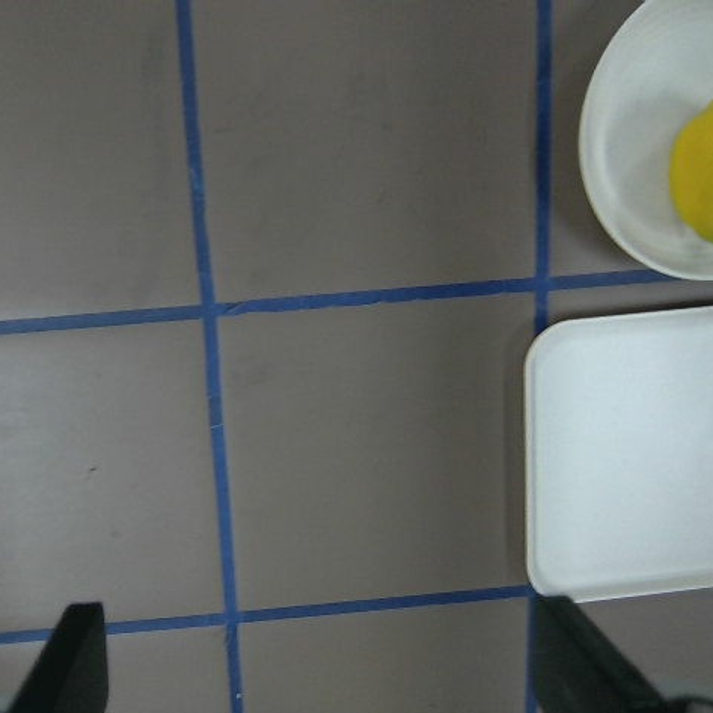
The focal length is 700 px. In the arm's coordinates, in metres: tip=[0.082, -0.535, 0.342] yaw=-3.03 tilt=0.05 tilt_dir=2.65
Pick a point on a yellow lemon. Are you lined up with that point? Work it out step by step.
Yellow lemon: pixel (706, 154)
Going straight down, the gripper lands at: (259, 375)
Gap right in the picture ≈ 0.280 m
Gap up in the picture ≈ 0.142 m
Picture right, in the arm's axes = (cos(yaw), sin(yaw)) = (cos(-3.03), sin(-3.03)) = (-0.994, -0.111)
Picture up, in the arm's axes = (-sin(yaw), cos(yaw)) = (0.111, -0.994)
Move = gap right × picture right + gap up × picture up = 0.280 × (-0.994, -0.111) + 0.142 × (0.111, -0.994) = (-0.263, -0.172) m
Target = tip + move = (0.082, -0.535) + (-0.263, -0.172) = (-0.181, -0.707) m
Distance to move = √((-0.263)² + (-0.172)²) = 0.314 m
Lined up (within 0.02 m)? 0.314 ≥ 0.02, so no
